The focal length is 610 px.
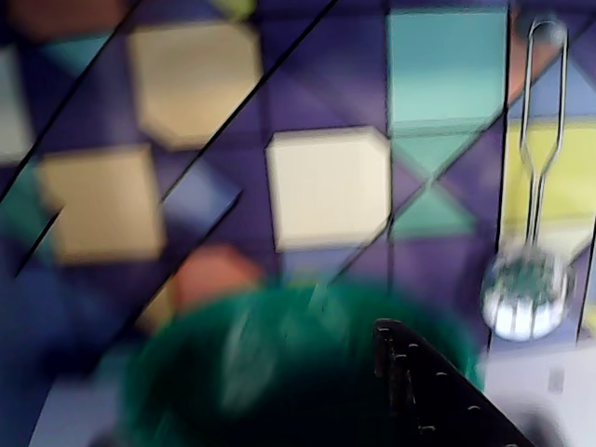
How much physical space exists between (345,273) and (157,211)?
91 mm

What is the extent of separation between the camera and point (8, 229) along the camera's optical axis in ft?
0.898

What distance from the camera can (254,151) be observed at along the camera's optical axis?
26.3 cm

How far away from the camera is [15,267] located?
0.926 ft

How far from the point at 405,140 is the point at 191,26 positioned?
10.1 cm

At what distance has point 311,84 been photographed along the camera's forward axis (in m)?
0.252

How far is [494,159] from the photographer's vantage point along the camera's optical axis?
26.8 centimetres

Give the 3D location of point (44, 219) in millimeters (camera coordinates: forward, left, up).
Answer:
(272, 126, 1)

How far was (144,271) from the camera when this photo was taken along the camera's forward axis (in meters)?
0.285

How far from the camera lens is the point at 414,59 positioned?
0.249 meters

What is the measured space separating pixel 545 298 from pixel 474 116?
0.308ft

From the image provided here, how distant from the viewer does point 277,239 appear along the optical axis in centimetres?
28.1

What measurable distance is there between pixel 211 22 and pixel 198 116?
39 mm

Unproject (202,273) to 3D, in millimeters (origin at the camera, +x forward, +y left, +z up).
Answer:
(286, 55, -25)

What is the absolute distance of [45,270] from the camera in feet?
0.929

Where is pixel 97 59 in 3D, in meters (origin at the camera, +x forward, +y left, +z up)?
(0.245, 0.091, 0.066)

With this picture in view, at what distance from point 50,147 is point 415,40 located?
163 mm

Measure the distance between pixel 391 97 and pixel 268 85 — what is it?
5.2 centimetres
